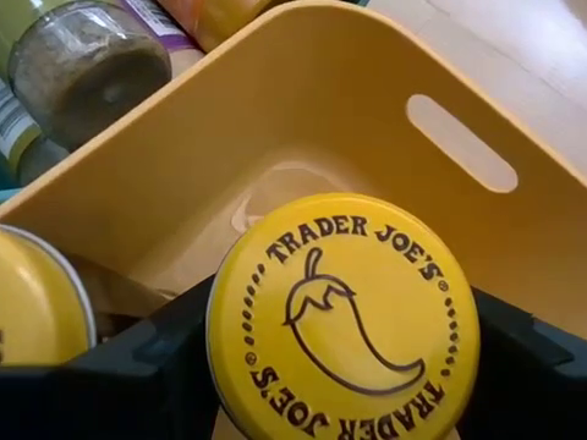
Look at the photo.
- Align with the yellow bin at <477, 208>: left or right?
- Right.
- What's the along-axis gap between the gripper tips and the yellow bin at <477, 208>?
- 4.0 cm.
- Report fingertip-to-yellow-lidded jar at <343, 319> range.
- 4.3 cm.
